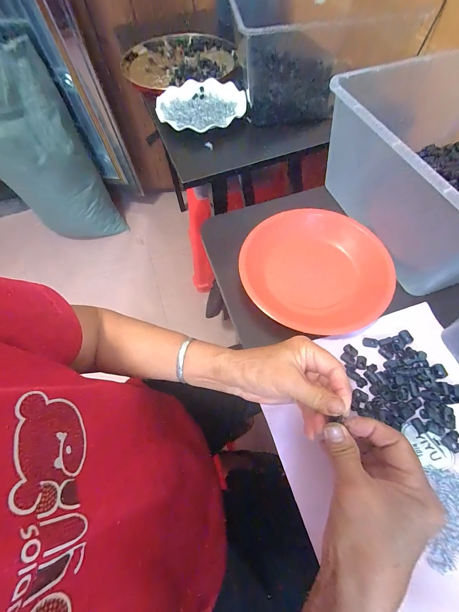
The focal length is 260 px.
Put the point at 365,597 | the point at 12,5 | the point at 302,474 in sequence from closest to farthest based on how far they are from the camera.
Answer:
1. the point at 365,597
2. the point at 302,474
3. the point at 12,5

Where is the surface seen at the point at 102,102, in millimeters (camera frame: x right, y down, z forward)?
(-545, -870, 1098)

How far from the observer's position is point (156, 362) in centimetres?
30.7

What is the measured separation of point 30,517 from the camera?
0.146 meters

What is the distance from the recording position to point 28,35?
854 millimetres

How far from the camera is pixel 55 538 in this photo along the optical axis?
150mm

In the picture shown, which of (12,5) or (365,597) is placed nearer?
(365,597)

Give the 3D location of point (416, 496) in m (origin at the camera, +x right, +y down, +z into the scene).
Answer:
(0.131, 0.134, 0.181)

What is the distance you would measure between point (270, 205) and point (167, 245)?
109.3 centimetres

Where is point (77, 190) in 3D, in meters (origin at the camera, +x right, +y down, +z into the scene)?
(-0.695, -0.530, 1.174)

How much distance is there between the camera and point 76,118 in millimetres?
1112

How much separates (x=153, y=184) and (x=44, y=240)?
70.9 cm

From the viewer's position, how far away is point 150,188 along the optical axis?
1516 mm

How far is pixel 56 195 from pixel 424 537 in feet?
4.795

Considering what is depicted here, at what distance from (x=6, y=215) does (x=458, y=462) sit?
2.042 m

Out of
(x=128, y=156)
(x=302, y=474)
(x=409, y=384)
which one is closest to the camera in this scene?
(x=302, y=474)

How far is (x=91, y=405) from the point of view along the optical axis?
0.747 ft

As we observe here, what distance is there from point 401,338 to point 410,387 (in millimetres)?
56

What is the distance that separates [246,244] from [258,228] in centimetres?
3.6

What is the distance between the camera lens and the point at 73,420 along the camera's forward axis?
8.10 inches

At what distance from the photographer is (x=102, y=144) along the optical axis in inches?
48.91

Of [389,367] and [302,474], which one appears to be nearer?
[302,474]

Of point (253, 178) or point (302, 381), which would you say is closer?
point (302, 381)
